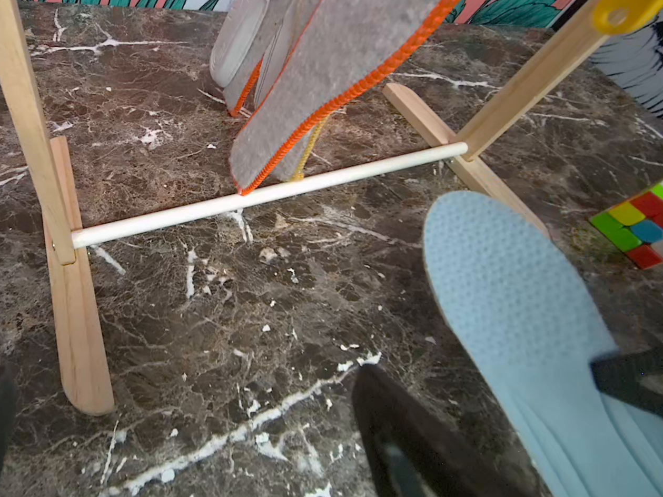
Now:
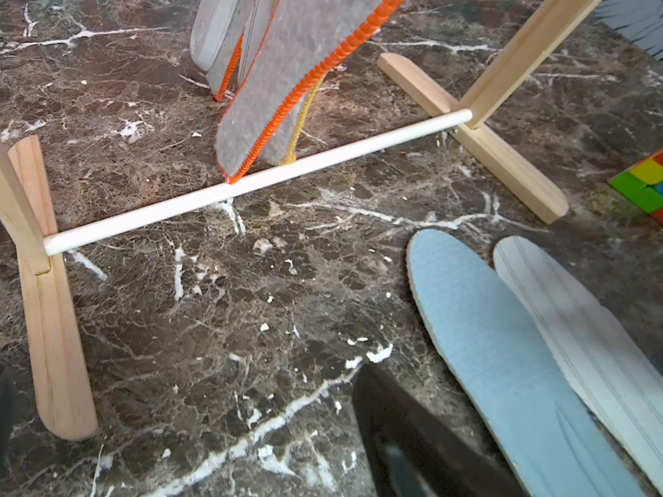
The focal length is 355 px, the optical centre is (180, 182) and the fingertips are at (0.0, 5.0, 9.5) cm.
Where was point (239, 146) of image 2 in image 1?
[253, 162]
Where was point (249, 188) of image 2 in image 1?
[259, 200]
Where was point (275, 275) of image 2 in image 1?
[278, 282]
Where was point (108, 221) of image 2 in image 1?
[131, 221]
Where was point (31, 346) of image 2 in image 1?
[57, 328]
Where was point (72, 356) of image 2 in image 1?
[94, 340]
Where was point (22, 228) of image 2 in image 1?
[59, 221]
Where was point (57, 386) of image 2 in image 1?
[79, 366]
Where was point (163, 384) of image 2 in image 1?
[173, 372]
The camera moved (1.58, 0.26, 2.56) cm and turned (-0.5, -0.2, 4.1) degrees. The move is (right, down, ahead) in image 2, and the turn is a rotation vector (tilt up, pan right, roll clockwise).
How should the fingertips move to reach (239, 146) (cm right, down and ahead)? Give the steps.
Same point in image 1: (253, 162)
Lens distortion: small
Corrected for the turn = (253, 162) rotated by (0.5, 0.2, -4.1) degrees = (253, 154)
Parallax in x = 253 − 239 = 14 px
Pixels from centre = 253 − 180 = 73 px
Depth = (focal length × move right − pixels from centre × move ahead) ÷ parallax = (355 × 1.58 − 73 × 2.56) ÷ 14 = (560.9 − 186.88) ÷ 14 = 374.02 ÷ 14 = 26.7 cm
Right of the camera = (x − centre x) × depth ÷ focal length = (239 − 180) × 26.7 ÷ 355 = 4.4 cm
Down from the camera = (y − centre y) × depth ÷ focal length = (146 − 182) × 26.7 ÷ 355 = -2.7 cm
From the fingertips = (right, down, depth) − fingertips = (4.4, -2.7, 26.7) − (0.0, 5.0, 9.5) = (4.4, -7.7, 17.2) cm
Between the fingers? no
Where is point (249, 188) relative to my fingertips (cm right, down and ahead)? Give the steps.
Same point in image 1: (259, 200)
Lens distortion: small
Corrected for the turn = (259, 200) rotated by (0.5, 0.2, -4.1) degrees = (261, 191)
Parallax in x = 261 − 249 = 12 px
Pixels from centre = 261 − 180 = 81 px
Depth = (focal length × move right − pixels from centre × move ahead) ÷ parallax = (355 × 1.58 − 81 × 2.56) ÷ 12 = (560.9 − 207.36) ÷ 12 = 353.54 ÷ 12 = 29.5 cm
Right of the camera = (x − centre x) × depth ÷ focal length = (249 − 180) × 29.5 ÷ 355 = 5.7 cm
Down from the camera = (y − centre y) × depth ÷ focal length = (188 − 182) × 29.5 ÷ 355 = 0.5 cm
From the fingertips = (right, down, depth) − fingertips = (5.7, 0.5, 29.5) − (0.0, 5.0, 9.5) = (5.7, -4.5, 20.0) cm
Between the fingers? no
